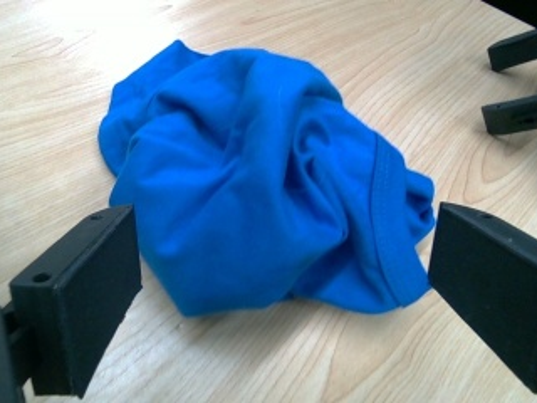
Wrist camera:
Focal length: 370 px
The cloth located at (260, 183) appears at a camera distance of 12.4 cm.
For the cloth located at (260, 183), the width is 14.7 cm.
